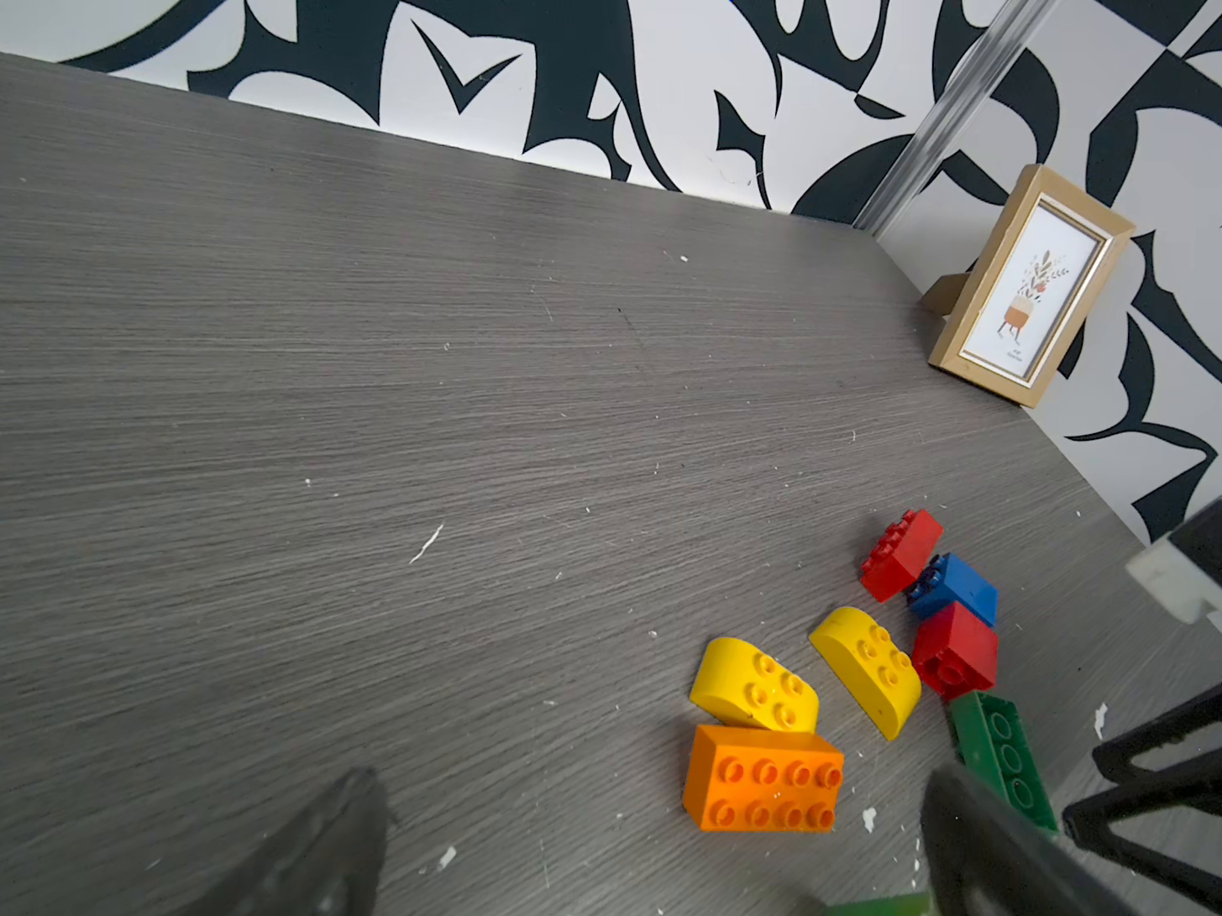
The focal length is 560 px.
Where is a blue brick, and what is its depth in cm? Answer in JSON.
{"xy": [951, 582], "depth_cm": 34.9}
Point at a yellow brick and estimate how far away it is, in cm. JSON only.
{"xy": [851, 641], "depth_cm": 30.3}
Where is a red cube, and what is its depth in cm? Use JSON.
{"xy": [957, 645], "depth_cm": 31.8}
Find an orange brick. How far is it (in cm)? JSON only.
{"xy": [761, 778], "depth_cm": 22.3}
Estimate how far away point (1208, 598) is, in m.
0.234
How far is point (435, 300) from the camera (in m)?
0.347
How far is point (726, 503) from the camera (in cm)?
35.1
